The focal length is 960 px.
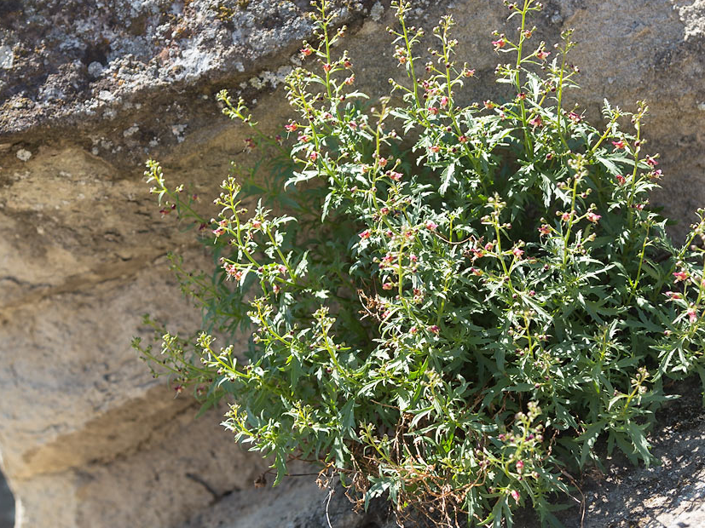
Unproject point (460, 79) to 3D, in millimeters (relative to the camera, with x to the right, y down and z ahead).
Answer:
(329, -562, 2895)

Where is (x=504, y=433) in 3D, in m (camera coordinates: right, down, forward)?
(0.41, 0.46, 2.63)

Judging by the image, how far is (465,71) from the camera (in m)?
2.76

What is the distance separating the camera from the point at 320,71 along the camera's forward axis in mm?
3253

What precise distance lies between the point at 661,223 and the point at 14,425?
297cm

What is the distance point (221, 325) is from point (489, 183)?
987 mm

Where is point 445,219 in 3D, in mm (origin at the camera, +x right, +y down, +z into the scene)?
(258, -125, 2665)

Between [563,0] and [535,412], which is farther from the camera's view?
[563,0]

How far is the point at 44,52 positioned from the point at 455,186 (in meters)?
1.49

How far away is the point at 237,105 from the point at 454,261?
104 centimetres

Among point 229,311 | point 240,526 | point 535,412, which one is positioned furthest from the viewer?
point 240,526

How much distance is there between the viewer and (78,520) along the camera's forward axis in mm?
4533

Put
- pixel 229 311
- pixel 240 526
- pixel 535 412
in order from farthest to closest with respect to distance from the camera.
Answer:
pixel 240 526
pixel 229 311
pixel 535 412

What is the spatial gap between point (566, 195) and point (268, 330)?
0.92m

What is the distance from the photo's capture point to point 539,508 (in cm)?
267

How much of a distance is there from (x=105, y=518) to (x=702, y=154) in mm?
3082

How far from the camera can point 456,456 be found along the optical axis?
2721mm

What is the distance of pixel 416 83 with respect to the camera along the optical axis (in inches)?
118

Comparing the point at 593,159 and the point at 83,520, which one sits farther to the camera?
the point at 83,520

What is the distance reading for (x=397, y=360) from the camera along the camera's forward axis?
267 centimetres

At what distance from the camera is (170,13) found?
3202 millimetres

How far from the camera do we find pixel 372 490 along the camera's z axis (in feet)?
9.07
